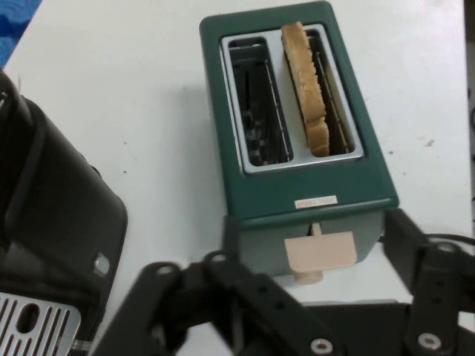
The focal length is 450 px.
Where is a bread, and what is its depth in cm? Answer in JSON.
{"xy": [304, 82], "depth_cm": 31.8}
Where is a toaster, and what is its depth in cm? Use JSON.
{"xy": [312, 189], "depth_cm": 32.5}
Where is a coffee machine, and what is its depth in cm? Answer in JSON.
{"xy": [52, 223], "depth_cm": 33.8}
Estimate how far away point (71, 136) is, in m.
0.547
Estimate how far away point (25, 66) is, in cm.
60.3
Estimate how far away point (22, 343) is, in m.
0.414
